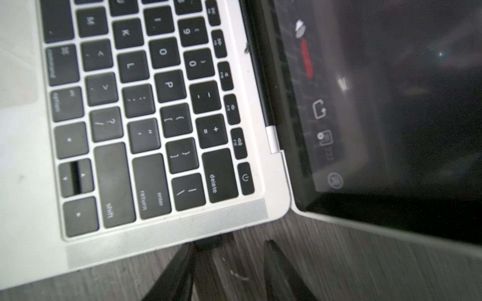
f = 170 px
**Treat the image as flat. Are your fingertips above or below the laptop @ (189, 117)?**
Below

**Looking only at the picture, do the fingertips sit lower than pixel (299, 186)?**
Yes

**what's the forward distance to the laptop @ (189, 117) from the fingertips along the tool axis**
Around 0.031 m

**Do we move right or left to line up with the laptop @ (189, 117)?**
Left

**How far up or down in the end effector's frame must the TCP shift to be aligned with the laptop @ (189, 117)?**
0.061 m up

